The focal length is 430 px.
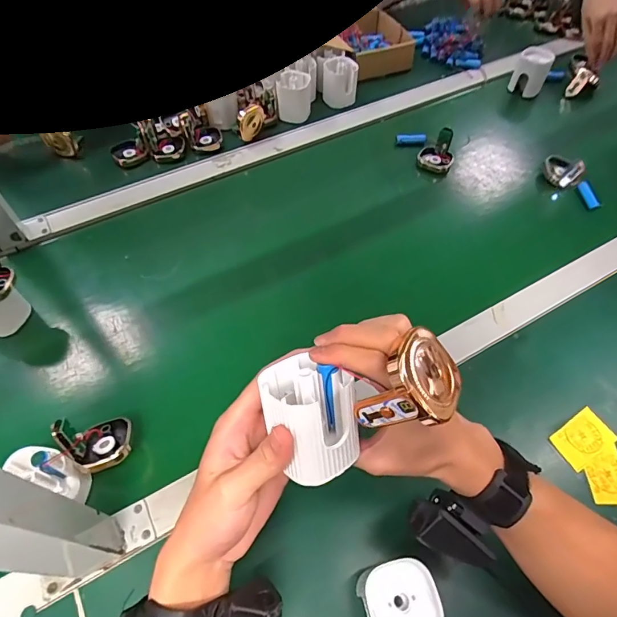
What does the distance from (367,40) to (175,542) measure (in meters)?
0.92

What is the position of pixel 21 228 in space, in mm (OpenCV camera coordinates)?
(-398, -111, 602)

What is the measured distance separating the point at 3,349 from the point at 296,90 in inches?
23.13

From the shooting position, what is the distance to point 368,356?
265 mm

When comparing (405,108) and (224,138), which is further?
(405,108)

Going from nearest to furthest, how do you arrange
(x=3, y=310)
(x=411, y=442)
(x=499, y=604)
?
(x=411, y=442)
(x=499, y=604)
(x=3, y=310)

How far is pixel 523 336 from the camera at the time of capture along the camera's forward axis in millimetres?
534

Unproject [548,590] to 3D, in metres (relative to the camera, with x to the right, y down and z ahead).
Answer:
(0.184, 0.216, 0.332)

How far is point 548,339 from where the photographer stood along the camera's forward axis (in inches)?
21.12

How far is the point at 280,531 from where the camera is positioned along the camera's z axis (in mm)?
435

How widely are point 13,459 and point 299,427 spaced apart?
30.6cm

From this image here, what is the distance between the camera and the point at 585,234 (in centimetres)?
71.1

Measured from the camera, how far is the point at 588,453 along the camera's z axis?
0.46 metres

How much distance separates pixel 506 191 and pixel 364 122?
285 mm

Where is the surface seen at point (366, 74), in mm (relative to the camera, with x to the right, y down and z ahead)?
(110, -443, 824)

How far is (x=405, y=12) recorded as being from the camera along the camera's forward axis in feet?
3.96

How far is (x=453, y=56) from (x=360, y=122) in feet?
0.94

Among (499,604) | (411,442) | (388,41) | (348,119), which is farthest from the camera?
(388,41)

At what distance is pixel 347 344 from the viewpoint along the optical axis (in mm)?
274

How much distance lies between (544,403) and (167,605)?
0.43 m

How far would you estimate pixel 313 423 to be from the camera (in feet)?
0.83

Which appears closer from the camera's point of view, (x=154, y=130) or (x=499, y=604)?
(x=499, y=604)
